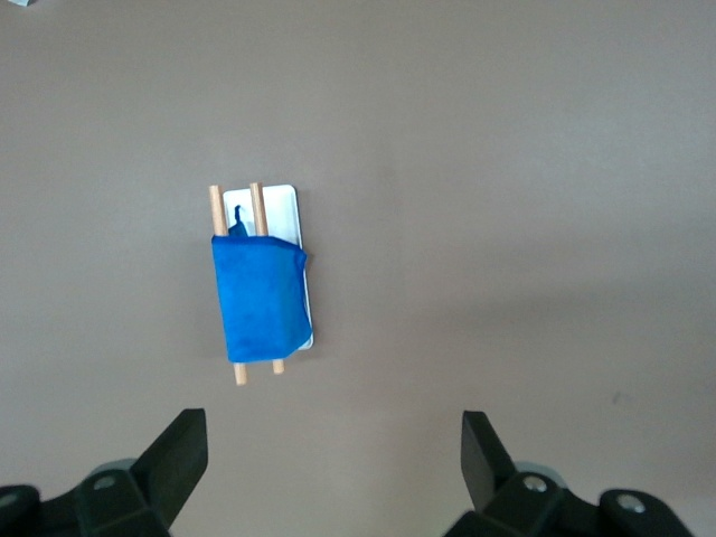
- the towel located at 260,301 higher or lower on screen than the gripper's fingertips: higher
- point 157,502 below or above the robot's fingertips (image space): below
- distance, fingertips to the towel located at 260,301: 38.5 cm
